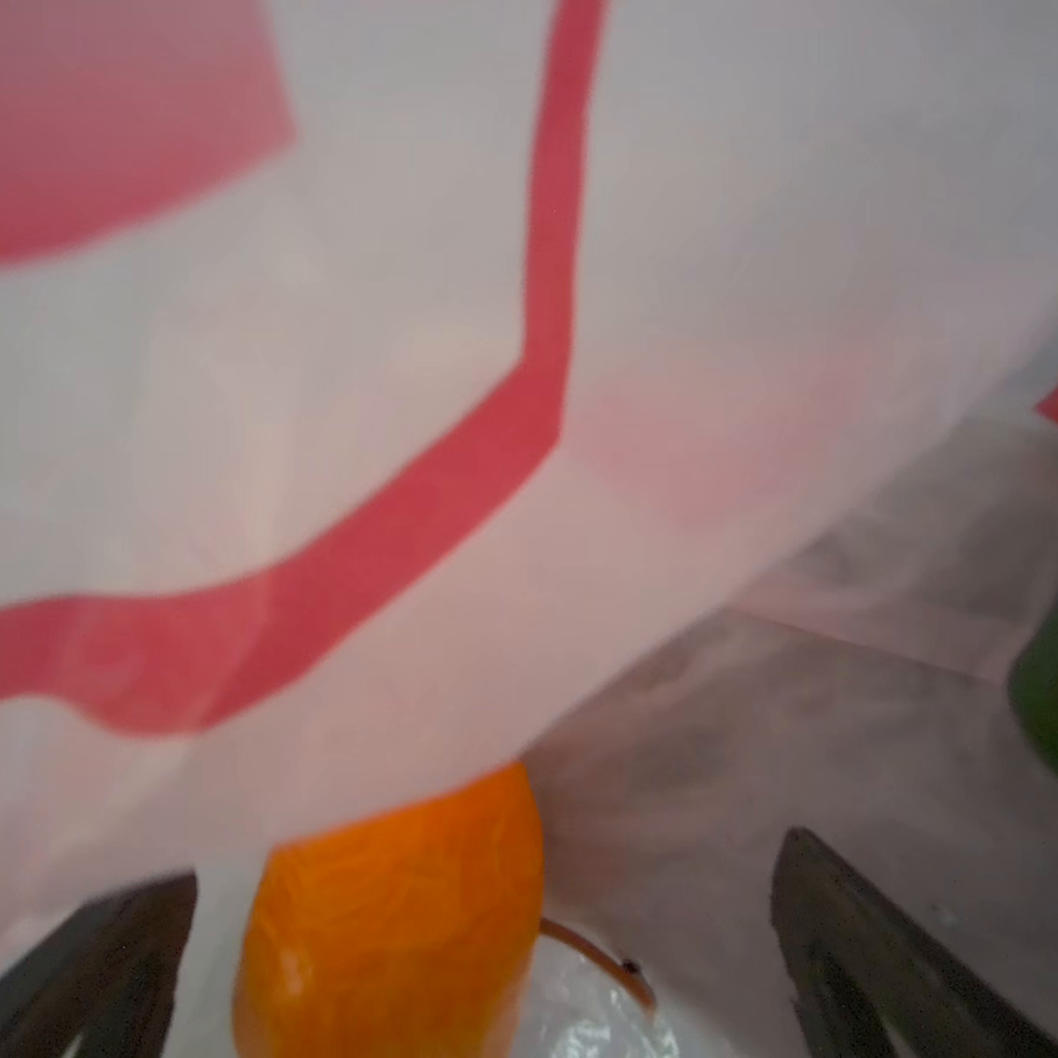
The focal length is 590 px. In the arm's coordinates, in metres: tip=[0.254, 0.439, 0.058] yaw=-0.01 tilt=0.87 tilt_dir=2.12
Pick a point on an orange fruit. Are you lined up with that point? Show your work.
Orange fruit: at (361, 994)
Where the gripper would land if it went straight down: (483, 859)
Error right in the picture ≈ -0.012 m
Error up in the picture ≈ -0.015 m
Picture right, in the arm's axes = (cos(yaw), sin(yaw)) = (cos(-0.01), sin(-0.01)) = (1.000, -0.010)
Picture up, in the arm's axes = (-sin(yaw), cos(yaw)) = (0.010, 1.000)
Move = error right × picture right + error up × picture up = -0.012 × (1.000, -0.010) + (-0.015) × (0.010, 1.000) = (-0.012, -0.015) m
New position = tip + move = (0.254, 0.439) + (-0.012, -0.015) = (0.242, 0.424) m
Length of the move = √((-0.012)² + (-0.015)²) = 0.019 m
Lined up (within 0.02 m)? 0.019 < 0.02, so yes
